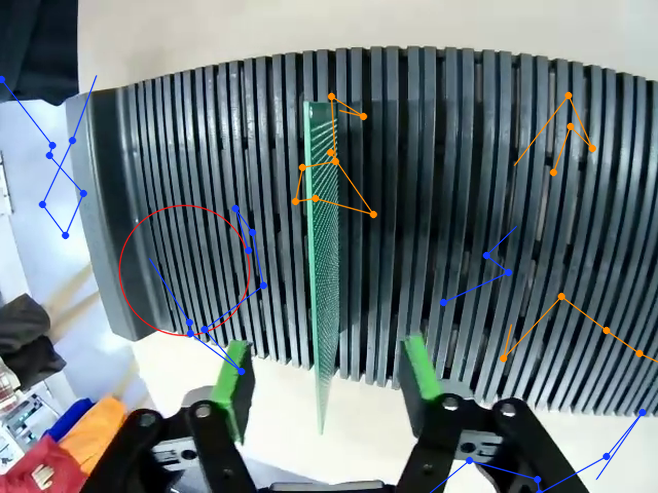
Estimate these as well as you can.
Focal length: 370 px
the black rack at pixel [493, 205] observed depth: 5.8 inches.
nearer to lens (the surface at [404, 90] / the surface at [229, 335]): The surface at [404, 90].
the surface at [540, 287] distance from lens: 5.9 inches.
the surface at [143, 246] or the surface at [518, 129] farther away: The surface at [143, 246].
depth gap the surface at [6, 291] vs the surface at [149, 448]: 77.4 inches.
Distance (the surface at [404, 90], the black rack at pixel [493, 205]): 2.5 inches.
